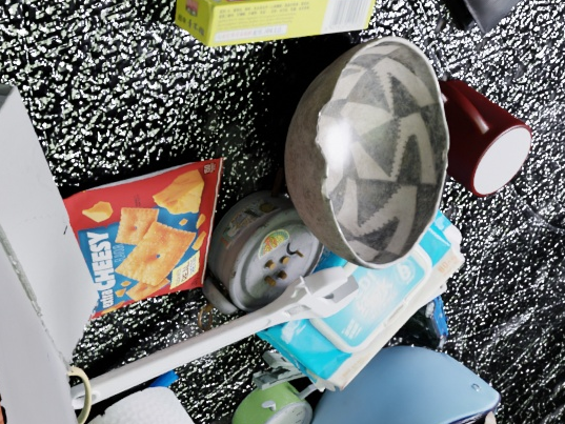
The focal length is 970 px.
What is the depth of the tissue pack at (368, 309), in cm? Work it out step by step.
Edge pixels: (281, 356), (460, 236)
Real size ≈ 20.1 cm
Size in pixels = √((460 - 281)² + (356 - 236)²) = 216 px
Distance from the camera = focal length · real size / size in pixels = 970 · 20.1 / 216 = 90.3 cm
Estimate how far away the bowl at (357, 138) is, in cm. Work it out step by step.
Edge pixels: (376, 38), (374, 269)
Real size ≈ 18.5 cm
Size in pixels = √((376 - 374)² + (269 - 38)²) = 231 px
Distance from the camera = focal length · real size / size in pixels = 970 · 18.5 / 231 = 77.7 cm
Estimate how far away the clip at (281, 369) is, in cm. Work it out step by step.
Edge pixels: (253, 375), (305, 375)
Real size ≈ 5.4 cm
Size in pixels = 305 - 253 = 52 px
Distance from the camera = focal length · real size / size in pixels = 970 · 5.4 / 52 = 100.7 cm
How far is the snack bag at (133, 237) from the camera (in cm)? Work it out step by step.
Edge pixels: (64, 204), (222, 162)
Real size ≈ 12.5 cm
Size in pixels = √((222 - 64)² + (204 - 162)²) = 163 px
Distance from the camera = focal length · real size / size in pixels = 970 · 12.5 / 163 = 74.4 cm
